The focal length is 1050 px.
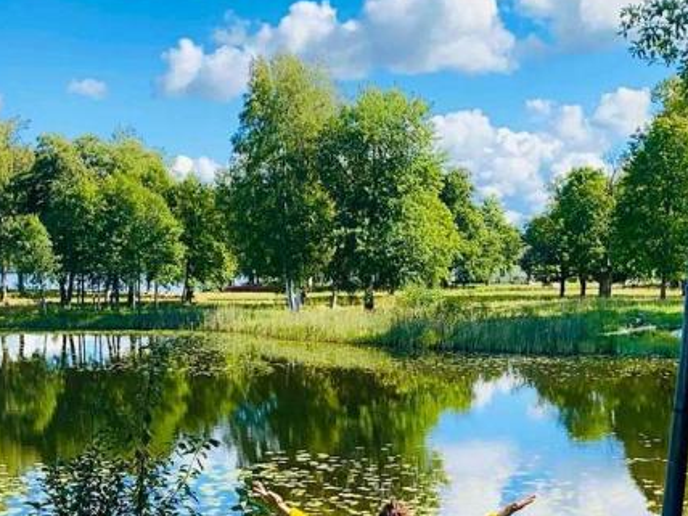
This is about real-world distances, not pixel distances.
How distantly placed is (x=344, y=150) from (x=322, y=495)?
37.8 metres

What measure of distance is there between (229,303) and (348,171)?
781 inches

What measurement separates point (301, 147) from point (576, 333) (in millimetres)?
19780

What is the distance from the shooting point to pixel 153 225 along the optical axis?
62.2m

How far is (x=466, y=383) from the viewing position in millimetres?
31328

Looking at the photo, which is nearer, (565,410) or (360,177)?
(565,410)

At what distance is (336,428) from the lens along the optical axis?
76.0 ft

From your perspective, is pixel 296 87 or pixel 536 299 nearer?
pixel 296 87

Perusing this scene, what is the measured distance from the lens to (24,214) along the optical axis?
68343mm

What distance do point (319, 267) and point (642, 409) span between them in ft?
95.9

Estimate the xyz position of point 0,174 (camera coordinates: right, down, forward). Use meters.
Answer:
(-23.09, -5.63, 68.91)

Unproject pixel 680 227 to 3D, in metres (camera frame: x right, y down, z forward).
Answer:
(13.65, -1.21, 44.30)

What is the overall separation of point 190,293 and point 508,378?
4108cm

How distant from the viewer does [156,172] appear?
7374cm

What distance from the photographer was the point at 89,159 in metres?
74.1

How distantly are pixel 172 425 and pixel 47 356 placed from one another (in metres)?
19.5

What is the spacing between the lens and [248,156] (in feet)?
177

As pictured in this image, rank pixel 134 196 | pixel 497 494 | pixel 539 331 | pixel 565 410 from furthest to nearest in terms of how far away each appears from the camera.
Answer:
pixel 134 196
pixel 539 331
pixel 565 410
pixel 497 494

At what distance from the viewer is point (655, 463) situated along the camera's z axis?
19.9m

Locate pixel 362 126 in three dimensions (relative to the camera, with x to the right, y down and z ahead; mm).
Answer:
(834, -6564, 52923)

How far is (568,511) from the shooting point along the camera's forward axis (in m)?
16.3

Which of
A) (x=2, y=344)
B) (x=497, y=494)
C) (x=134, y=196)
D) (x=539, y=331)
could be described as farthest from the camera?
(x=134, y=196)

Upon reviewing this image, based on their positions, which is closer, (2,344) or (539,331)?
(539,331)
